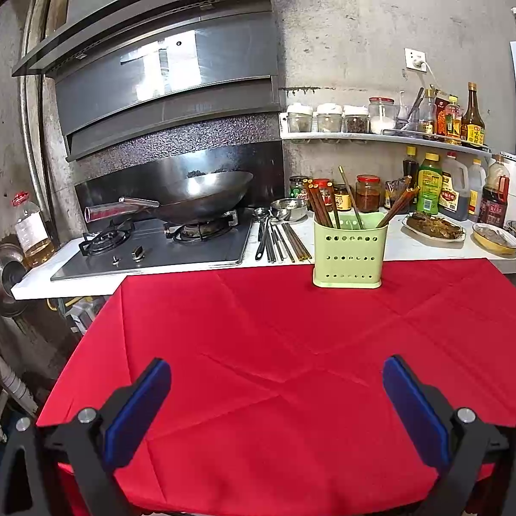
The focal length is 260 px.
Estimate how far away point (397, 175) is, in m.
0.873
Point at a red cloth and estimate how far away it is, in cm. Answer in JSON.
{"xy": [277, 419], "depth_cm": 30.5}
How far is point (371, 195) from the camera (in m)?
0.848
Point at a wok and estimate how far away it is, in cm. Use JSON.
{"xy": [208, 201], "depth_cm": 62.8}
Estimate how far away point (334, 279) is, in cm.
52.1
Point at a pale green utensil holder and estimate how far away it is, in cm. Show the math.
Location: (349, 255)
Endpoints: (314, 249), (384, 250)
Size in pixels = sqrt((384 - 314)^2 + (250 - 249)^2) = 70 px
Physical size: about 13.4 cm
Depth = focal length * physical size / size in pixels = 260 * 13.4 / 70 = 49.8 cm
